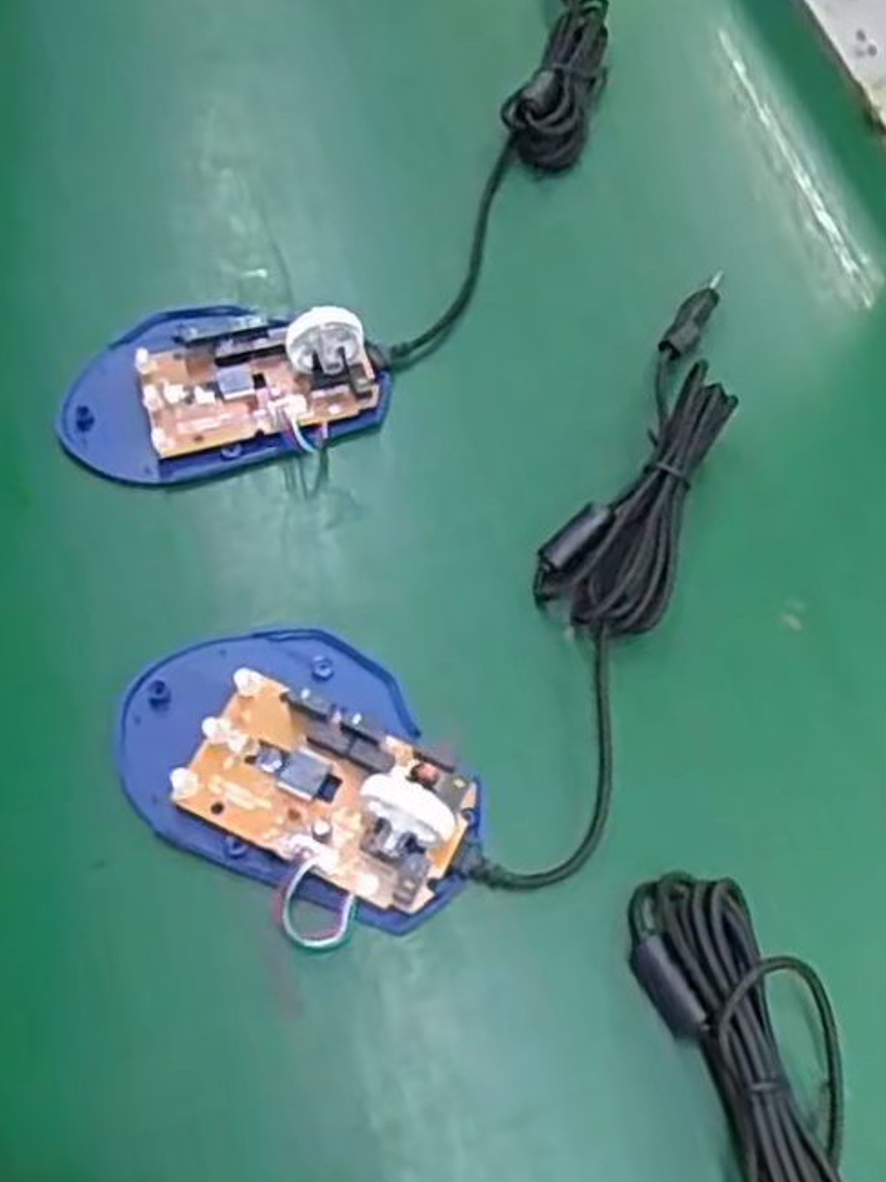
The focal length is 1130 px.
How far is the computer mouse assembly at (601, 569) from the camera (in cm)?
35.1
